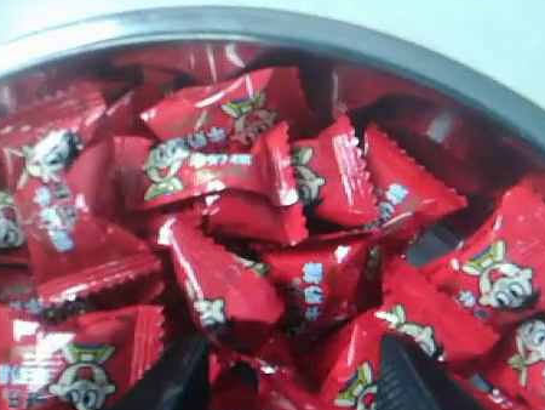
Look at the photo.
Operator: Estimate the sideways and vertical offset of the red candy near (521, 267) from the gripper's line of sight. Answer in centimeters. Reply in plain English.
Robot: Slide 4.8 cm right and 1.7 cm up.
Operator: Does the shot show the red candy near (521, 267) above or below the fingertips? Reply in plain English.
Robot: In the shot, the red candy near (521, 267) is above the fingertips.
